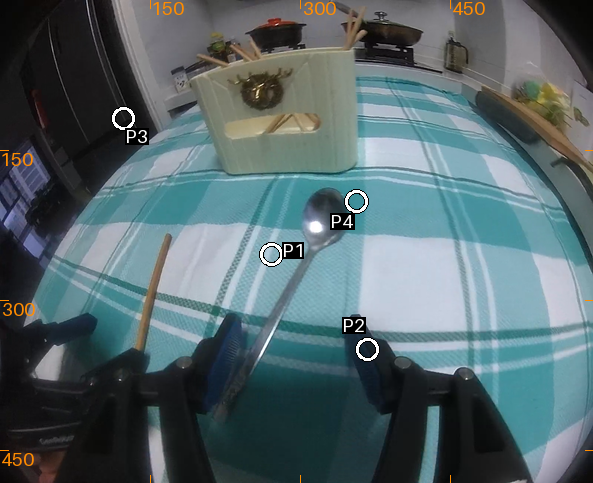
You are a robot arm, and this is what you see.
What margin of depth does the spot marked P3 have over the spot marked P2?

0.533 metres.

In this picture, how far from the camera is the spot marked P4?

0.189 metres.

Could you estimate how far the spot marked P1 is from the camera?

0.169 metres.

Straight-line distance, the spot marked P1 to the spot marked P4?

0.087 metres.

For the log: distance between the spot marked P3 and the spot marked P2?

1.105 metres.

